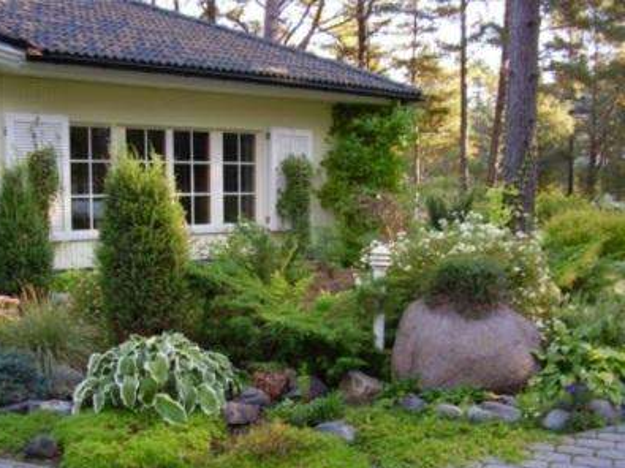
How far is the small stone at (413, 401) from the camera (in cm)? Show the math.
Opposite edges: (399, 403), (426, 403)
True span ≈ 18.5 cm
Span in the image = 426 - 399 = 27 px
Focal length ≈ 820 px
Distance = focal length * true span / span in the image = 820 * 18.5 / 27 = 561.9 cm
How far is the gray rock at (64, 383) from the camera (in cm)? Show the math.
Opposite edges: (65, 364), (65, 399)
True span ≈ 27.0 cm
Span in the image = 399 - 364 = 35 px
Distance = focal length * true span / span in the image = 820 * 27.0 / 35 = 632.6 cm
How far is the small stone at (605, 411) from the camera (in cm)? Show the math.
Opposite edges: (591, 400), (619, 420)
True span ≈ 23.4 cm
Span in the image = sqrt((619 - 591)^2 + (420 - 400)^2) = 34 px
Distance = focal length * true span / span in the image = 820 * 23.4 / 34 = 564.4 cm
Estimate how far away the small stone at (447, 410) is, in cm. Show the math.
Opposite edges: (435, 407), (463, 414)
True span ≈ 19.3 cm
Span in the image = sqrt((463 - 435)^2 + (414 - 407)^2) = 29 px
Distance = focal length * true span / span in the image = 820 * 19.3 / 29 = 545.7 cm
